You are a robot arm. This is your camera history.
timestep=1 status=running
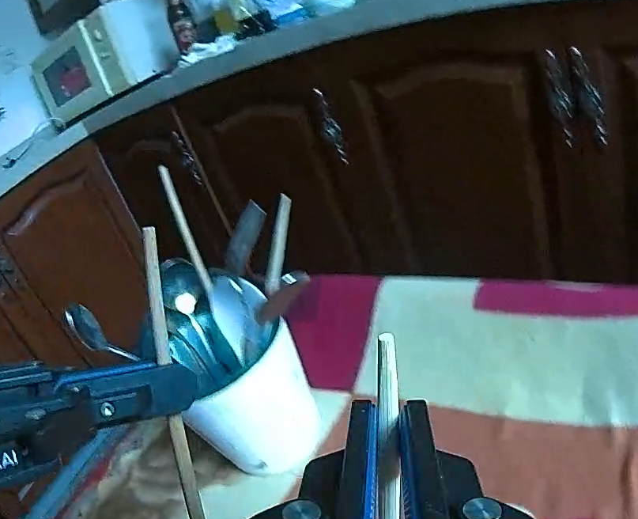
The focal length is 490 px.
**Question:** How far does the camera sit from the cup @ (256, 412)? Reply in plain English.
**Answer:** Depth: 340 mm.

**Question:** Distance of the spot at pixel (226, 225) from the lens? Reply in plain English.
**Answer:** Looks like 1174 mm.

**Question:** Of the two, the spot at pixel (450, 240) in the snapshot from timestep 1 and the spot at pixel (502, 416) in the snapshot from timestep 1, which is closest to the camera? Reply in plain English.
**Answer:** The spot at pixel (502, 416) in the snapshot from timestep 1, by the look of it.

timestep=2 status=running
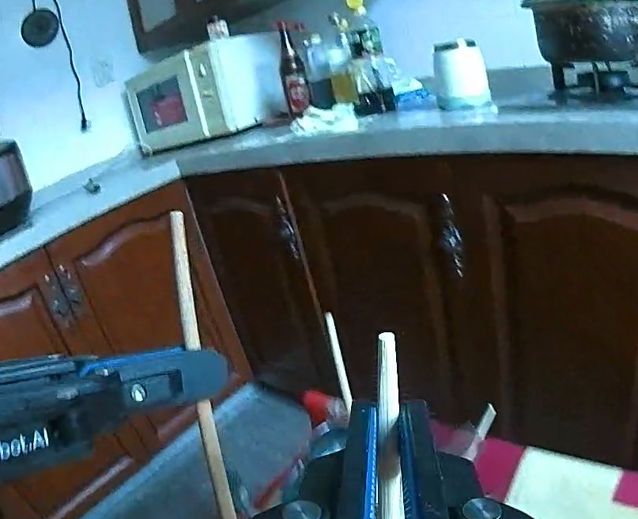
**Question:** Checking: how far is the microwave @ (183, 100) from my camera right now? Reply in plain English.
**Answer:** About 1428 mm from the camera.

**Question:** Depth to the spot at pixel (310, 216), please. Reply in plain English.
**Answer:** Close to 1032 mm.

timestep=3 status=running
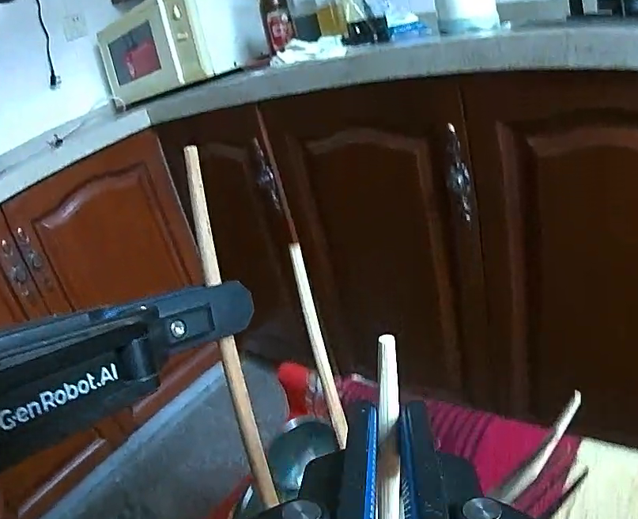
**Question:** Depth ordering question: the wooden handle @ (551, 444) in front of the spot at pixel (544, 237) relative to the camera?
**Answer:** yes

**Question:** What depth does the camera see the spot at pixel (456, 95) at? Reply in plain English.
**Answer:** 620 mm.

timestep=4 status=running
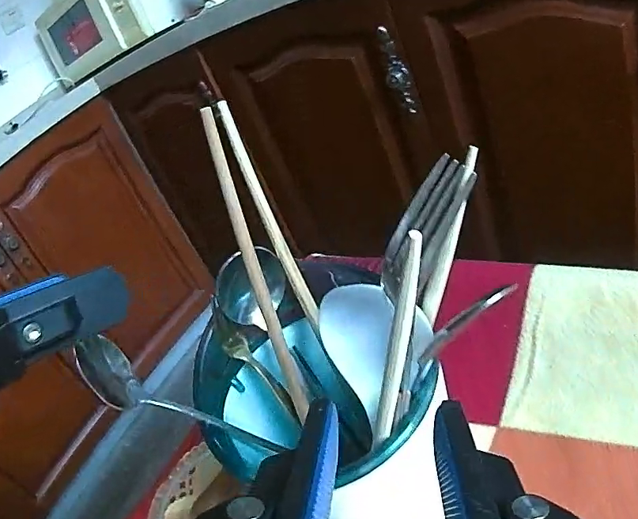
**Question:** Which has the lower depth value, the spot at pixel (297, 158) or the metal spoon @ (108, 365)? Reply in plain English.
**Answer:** The closer one is the metal spoon @ (108, 365).

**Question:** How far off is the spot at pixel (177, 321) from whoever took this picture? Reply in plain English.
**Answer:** Roughly 1341 mm from the viewpoint.

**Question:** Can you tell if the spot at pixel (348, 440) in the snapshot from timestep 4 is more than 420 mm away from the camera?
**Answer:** no

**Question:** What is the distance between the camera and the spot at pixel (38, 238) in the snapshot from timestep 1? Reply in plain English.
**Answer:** The camera is 1144 mm from the spot at pixel (38, 238) in the snapshot from timestep 1.

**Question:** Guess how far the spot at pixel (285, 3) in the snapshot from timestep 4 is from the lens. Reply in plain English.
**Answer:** Roughly 681 mm from the viewpoint.

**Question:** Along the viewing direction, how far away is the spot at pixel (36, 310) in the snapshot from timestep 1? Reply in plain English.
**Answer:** It's 1136 mm away.

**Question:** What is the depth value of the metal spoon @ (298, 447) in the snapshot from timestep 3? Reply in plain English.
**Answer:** I'd say 224 mm.

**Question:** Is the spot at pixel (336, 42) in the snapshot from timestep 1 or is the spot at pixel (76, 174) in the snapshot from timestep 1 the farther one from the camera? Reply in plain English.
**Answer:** The spot at pixel (76, 174) in the snapshot from timestep 1 is the more distant one.

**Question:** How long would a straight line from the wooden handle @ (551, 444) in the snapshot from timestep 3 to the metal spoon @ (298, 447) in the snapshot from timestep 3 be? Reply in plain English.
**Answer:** approx 119 mm

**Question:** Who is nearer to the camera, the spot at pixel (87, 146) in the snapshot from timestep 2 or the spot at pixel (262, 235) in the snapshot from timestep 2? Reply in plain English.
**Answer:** The spot at pixel (262, 235) in the snapshot from timestep 2 is closer to the camera.

